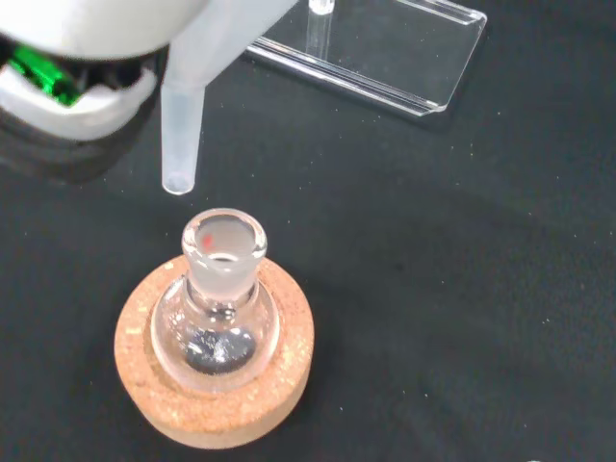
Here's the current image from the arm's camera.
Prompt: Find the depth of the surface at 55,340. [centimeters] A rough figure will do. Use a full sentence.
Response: From the viewpoint of this photo, the surface at 55,340 is 26 centimeters away.

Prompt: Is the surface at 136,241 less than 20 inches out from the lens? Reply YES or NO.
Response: YES.

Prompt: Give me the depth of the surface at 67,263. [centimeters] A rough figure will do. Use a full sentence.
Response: Measured from the camera, the surface at 67,263 is 28 centimeters away.

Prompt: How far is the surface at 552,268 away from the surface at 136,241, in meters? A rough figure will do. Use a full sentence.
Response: A string stretched from the surface at 552,268 to the surface at 136,241 would measure 0.21 meters.

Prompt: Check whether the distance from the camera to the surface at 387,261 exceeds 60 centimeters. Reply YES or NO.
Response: NO.

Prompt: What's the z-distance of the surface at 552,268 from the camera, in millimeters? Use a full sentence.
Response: The camera sees the surface at 552,268 at a depth of 300 millimeters.

